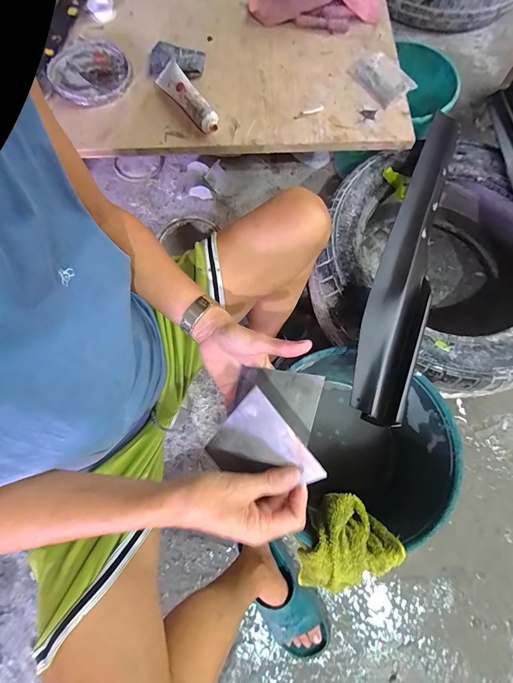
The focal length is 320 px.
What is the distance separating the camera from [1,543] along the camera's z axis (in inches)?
11.50

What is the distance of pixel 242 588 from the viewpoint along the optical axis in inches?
20.78

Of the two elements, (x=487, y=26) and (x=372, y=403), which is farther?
(x=487, y=26)

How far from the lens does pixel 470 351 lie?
0.619 m

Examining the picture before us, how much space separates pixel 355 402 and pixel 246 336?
0.663ft

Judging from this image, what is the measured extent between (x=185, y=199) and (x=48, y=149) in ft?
2.637

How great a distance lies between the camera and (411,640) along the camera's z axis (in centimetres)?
66.2

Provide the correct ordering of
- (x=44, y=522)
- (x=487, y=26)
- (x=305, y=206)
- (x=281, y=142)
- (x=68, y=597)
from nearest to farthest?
(x=44, y=522)
(x=68, y=597)
(x=305, y=206)
(x=281, y=142)
(x=487, y=26)

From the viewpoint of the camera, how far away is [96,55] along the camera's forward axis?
62.3cm

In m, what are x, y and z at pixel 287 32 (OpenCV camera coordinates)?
(0.062, -0.630, 0.651)

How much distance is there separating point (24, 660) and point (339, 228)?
114.4cm

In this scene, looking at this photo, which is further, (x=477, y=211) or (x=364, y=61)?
(x=477, y=211)

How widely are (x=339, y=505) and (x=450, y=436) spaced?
20.1 cm

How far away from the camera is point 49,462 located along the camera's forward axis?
0.309 metres

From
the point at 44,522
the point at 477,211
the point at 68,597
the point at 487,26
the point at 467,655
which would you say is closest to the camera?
the point at 44,522

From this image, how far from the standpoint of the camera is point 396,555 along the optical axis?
17.02 inches

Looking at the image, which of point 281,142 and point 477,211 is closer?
point 281,142

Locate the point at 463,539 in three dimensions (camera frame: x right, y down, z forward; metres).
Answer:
(0.465, 0.445, 0.718)

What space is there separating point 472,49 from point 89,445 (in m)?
1.749

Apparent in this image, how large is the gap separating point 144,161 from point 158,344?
0.863 metres

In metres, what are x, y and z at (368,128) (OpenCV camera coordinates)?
(0.205, -0.390, 0.586)

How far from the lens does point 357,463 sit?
68.2 centimetres

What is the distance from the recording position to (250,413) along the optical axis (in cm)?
32.3
